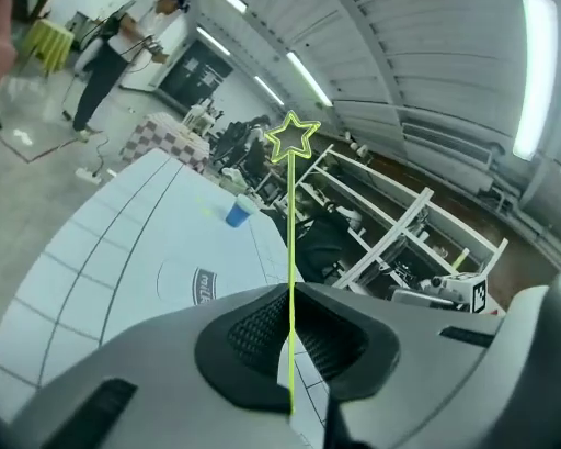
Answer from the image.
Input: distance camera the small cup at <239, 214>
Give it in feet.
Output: about 1.6 ft
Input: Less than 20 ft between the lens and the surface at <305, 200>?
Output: yes
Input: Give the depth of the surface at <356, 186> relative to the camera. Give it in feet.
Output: about 9.6 ft
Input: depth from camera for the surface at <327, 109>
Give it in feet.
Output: about 11.0 ft
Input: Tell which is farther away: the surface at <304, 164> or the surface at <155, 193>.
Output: the surface at <304, 164>
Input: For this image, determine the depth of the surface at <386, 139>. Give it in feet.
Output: about 9.1 ft
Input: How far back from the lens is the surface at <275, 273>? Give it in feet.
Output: about 1.6 ft
